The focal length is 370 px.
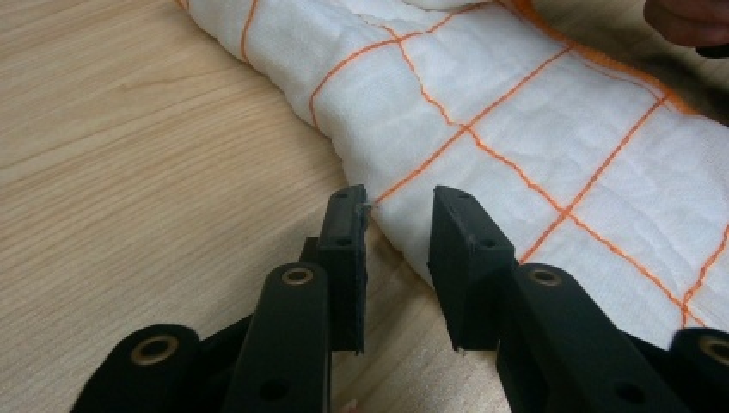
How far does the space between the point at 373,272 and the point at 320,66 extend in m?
0.071

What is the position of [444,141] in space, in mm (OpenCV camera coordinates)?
(28, -23, 129)

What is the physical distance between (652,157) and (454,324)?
0.389 ft

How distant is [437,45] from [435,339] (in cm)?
11.3

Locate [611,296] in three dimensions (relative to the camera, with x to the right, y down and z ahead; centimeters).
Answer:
(7.7, 2.8, 11.6)

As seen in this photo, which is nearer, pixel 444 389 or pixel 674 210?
pixel 444 389

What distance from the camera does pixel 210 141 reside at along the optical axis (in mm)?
132

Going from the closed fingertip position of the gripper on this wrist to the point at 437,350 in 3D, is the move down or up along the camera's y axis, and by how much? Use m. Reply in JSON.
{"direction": "down", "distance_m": 0.034}

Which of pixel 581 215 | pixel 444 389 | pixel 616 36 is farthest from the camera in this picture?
pixel 616 36

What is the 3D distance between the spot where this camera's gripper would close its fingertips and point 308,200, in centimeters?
3.2

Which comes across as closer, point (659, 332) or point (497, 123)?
point (659, 332)

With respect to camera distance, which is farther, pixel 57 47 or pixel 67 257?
pixel 57 47

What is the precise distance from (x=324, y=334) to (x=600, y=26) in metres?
0.223

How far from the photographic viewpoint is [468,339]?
0.079m

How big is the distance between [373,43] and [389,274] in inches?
3.09

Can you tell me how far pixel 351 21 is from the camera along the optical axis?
132 millimetres

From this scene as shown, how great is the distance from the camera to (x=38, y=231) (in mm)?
110

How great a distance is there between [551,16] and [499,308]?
18.4 cm

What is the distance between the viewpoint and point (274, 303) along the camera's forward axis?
0.063 metres

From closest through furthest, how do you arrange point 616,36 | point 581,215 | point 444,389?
point 444,389
point 581,215
point 616,36

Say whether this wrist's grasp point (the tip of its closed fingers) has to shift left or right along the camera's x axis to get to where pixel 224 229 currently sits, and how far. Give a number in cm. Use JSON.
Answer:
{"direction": "left", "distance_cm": 5.4}

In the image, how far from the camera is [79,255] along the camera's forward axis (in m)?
0.108

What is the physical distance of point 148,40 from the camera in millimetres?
152

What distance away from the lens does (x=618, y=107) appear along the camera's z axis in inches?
5.95

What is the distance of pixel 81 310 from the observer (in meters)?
0.101

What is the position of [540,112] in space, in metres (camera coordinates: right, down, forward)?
(0.069, -0.037, 0.146)

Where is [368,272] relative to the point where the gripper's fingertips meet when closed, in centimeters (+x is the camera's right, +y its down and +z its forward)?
(-0.8, 1.3, 0.3)
